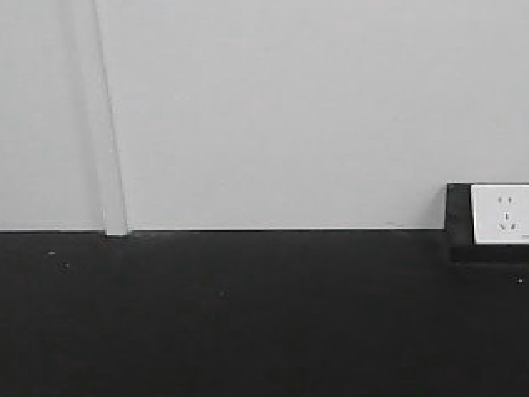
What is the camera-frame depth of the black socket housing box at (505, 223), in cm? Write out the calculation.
Actual size: about 10.8 cm
Edges: (505, 182), (505, 264)
Size in pixels = 264 - 182 = 82 px
Focal length: about 830 px
Distance = focal length * actual size / size in pixels = 830 * 10.8 / 82 = 109.3 cm
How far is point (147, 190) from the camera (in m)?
1.079
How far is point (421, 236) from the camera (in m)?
1.101
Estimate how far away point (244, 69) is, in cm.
100.9
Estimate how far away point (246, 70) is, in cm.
101.0
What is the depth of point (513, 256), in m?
1.011
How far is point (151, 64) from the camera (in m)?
1.006
